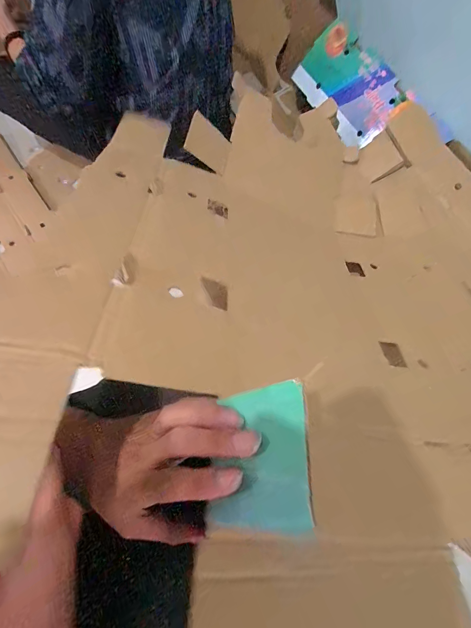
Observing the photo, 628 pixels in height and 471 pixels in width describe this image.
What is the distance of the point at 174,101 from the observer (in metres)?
0.699

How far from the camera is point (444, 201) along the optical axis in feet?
1.977

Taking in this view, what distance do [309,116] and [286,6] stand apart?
549 mm

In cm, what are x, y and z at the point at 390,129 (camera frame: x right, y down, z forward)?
(32.7, -38.9, 62.1)

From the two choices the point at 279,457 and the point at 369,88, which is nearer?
the point at 279,457

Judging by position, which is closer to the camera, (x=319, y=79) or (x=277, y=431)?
(x=277, y=431)

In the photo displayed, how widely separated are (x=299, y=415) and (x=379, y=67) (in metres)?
0.972

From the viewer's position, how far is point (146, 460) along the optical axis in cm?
21.4

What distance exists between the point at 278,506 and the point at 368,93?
3.200 ft

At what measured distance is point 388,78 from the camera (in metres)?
0.756

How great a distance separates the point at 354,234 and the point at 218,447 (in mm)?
511

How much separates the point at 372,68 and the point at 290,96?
0.287m

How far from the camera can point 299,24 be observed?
0.925m

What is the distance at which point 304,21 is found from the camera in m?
0.913

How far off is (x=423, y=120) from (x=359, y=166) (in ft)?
0.462

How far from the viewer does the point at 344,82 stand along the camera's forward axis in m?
0.819

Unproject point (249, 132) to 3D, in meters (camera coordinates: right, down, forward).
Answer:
(0.026, -0.336, 0.547)

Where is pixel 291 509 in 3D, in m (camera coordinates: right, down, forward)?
(0.029, 0.100, 0.151)

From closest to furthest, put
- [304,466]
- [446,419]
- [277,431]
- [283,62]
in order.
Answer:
[304,466] < [277,431] < [446,419] < [283,62]

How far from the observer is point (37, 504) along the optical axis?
0.540ft

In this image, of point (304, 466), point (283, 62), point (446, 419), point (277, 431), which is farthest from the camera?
point (283, 62)

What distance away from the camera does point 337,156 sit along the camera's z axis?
61.8 cm

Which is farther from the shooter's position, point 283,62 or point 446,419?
point 283,62
